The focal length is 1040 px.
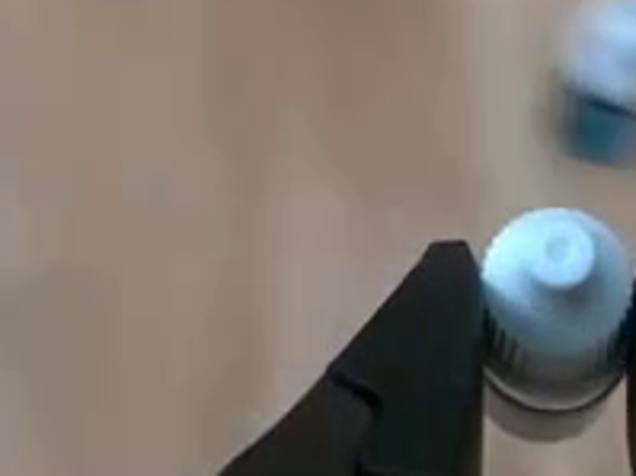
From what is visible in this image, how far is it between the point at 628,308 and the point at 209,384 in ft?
0.36

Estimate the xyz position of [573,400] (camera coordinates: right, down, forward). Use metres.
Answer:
(0.024, 0.015, 0.097)

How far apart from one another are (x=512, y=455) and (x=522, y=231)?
0.10 metres

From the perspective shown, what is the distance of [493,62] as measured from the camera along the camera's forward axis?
214 mm

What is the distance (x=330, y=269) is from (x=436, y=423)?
12.9 cm

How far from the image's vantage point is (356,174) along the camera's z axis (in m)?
0.20

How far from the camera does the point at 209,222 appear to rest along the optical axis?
0.20 metres

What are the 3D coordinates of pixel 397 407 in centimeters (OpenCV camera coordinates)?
(0.6, 1.1, 7.2)

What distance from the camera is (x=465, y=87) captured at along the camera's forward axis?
212 mm

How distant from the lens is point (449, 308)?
8.9 cm

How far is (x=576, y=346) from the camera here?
9.3 cm

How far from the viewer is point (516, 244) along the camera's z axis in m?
0.10

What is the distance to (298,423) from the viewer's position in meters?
0.07

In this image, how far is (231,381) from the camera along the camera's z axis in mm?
192

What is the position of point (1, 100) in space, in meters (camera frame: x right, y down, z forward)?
(-0.060, -0.027, 0.210)

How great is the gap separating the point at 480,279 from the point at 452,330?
0.01 m

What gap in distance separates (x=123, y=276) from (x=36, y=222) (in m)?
0.02

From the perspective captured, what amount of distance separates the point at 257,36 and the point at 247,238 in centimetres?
4.4
